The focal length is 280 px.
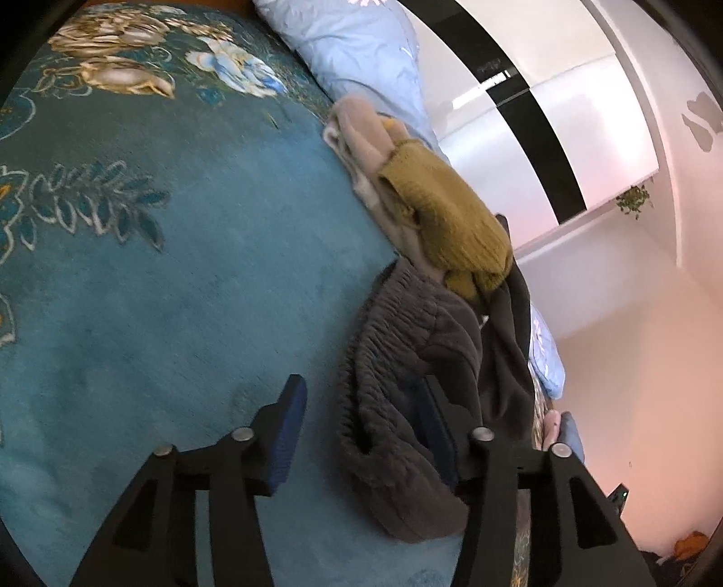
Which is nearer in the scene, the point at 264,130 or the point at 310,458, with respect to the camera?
the point at 310,458

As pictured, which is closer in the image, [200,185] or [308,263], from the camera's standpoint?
[200,185]

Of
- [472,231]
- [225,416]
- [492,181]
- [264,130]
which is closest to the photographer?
[225,416]

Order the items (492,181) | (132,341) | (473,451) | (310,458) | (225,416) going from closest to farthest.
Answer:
(473,451)
(132,341)
(225,416)
(310,458)
(492,181)

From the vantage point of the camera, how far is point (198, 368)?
0.116 metres

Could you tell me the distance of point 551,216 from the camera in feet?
5.321

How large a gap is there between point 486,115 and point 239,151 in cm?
174.5

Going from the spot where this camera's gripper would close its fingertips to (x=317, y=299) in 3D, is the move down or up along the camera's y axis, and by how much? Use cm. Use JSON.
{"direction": "up", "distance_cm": 4.4}

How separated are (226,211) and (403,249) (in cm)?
25.2

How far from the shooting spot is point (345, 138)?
1.113ft

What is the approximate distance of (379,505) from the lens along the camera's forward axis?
0.425 ft

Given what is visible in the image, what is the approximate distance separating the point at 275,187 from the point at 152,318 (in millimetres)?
169

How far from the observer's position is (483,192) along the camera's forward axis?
1.647 metres

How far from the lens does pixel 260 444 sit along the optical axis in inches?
2.94

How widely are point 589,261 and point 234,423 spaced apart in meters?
3.618

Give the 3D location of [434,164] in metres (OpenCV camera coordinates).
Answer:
(0.109, -0.216, 0.357)

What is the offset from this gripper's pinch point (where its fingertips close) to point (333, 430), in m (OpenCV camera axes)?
(-0.017, 0.040, 0.032)

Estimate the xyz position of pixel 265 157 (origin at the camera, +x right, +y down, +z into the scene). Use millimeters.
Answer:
(-94, -153, 234)

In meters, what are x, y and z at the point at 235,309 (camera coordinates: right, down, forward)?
(-0.071, -0.001, 0.148)

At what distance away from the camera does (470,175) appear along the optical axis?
1589mm

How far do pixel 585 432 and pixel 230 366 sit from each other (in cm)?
251.3

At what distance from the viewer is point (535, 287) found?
2896 mm

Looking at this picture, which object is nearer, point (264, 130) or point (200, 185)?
point (200, 185)

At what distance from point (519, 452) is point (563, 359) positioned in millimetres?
2795

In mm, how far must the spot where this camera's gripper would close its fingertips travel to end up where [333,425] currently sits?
53

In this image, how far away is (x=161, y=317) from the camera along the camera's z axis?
0.110m

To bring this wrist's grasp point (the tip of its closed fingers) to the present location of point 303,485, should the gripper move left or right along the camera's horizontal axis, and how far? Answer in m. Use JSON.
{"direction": "left", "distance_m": 0.030}
